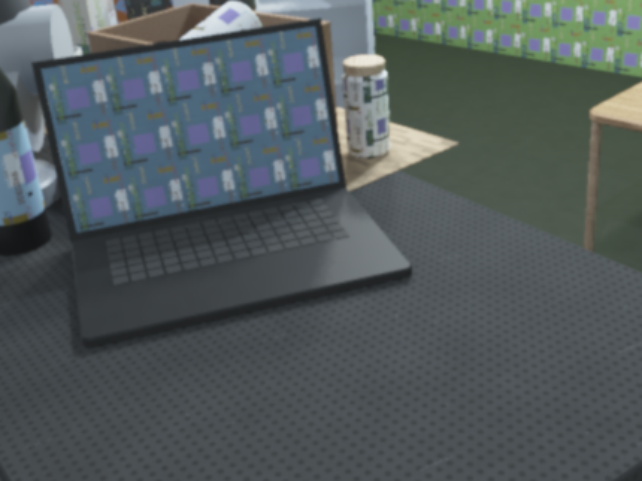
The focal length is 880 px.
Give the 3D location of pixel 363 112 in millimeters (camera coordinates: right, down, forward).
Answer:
(57, -170, 1178)

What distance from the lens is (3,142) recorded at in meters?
0.983

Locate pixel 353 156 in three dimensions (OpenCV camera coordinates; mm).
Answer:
(45, -117, 1228)

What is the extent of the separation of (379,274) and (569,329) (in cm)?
19.8

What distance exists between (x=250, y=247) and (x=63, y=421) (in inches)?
12.19

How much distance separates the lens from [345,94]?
1.183 metres

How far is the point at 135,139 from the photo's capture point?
1033 millimetres

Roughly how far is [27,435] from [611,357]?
504 millimetres

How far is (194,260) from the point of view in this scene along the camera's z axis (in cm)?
96.7

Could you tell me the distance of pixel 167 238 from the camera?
1.019 meters

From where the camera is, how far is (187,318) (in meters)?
0.863

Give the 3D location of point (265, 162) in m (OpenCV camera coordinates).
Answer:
(-0.069, -0.096, 1.077)

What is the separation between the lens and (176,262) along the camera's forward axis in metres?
0.965

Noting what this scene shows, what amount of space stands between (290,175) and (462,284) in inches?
11.42

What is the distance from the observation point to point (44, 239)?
1.057m

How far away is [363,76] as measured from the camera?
1.159 m
